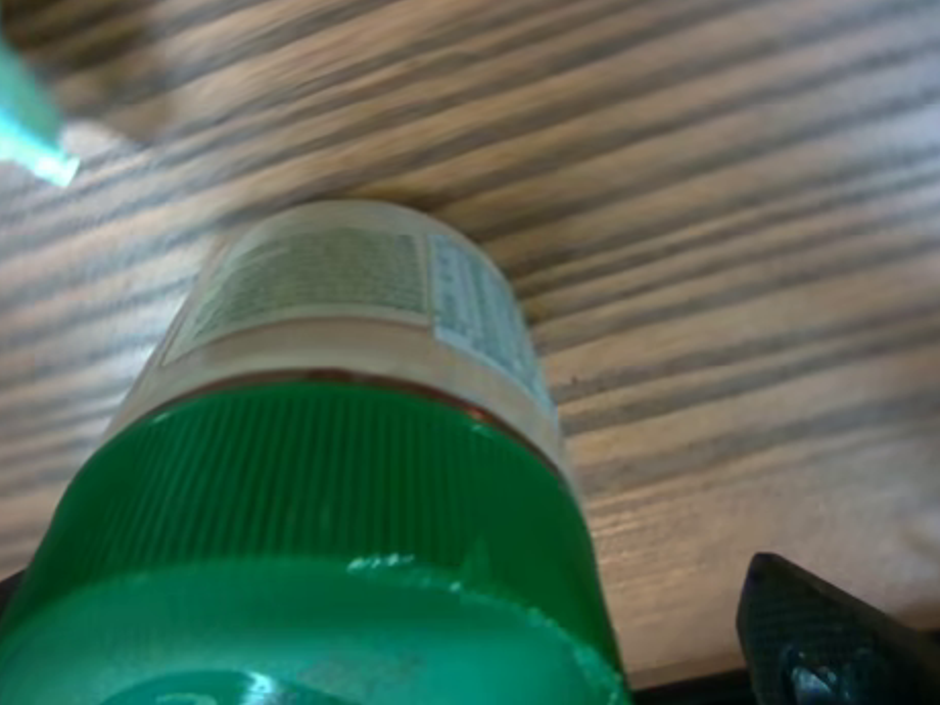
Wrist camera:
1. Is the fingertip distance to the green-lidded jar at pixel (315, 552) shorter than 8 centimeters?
yes
